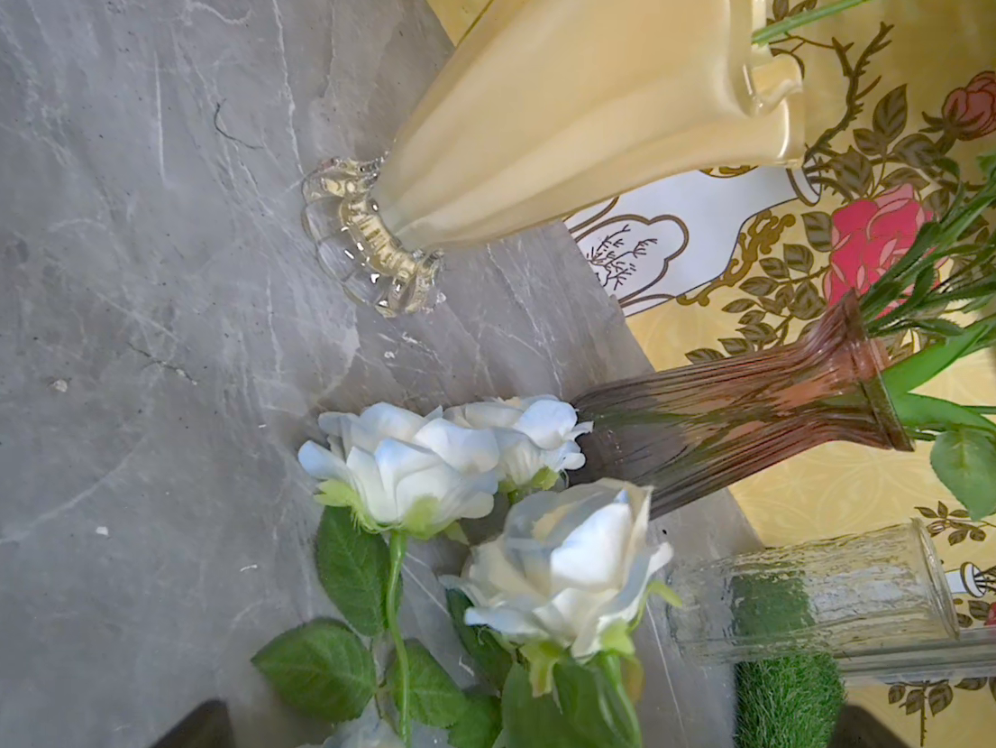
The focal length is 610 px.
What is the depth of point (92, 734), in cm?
19.1
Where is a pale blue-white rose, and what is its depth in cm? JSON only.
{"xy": [411, 469], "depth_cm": 26.0}
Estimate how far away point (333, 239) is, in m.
0.329
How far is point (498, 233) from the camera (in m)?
0.314
